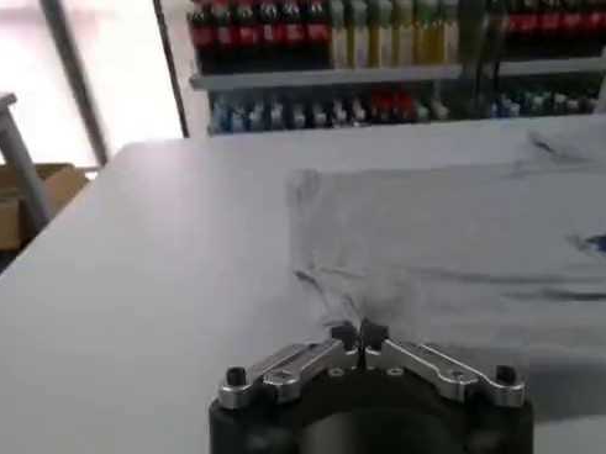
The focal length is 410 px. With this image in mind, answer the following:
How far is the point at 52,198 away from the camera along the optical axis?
1860 millimetres

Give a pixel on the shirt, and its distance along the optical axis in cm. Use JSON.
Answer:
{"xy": [493, 248], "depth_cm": 35.6}

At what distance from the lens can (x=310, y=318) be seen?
1.010ft

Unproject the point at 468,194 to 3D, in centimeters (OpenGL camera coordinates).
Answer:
(18.4, 3.6, -43.9)

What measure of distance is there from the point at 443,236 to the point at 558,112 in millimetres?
1363

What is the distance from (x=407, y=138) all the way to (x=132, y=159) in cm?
40.4

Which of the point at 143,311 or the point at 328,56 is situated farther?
the point at 328,56

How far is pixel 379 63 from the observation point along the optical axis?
1.333m

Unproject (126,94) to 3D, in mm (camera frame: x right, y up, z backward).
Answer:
(-833, 629, -2001)

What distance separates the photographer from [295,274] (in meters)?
0.352

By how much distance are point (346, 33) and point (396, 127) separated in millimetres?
777

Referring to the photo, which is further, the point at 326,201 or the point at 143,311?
the point at 326,201

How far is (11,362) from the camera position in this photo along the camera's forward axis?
29.6 cm

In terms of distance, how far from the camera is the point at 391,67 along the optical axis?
1.330 metres

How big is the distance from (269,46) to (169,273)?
1.121m

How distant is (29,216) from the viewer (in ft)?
5.905

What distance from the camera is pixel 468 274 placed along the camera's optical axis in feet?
1.063
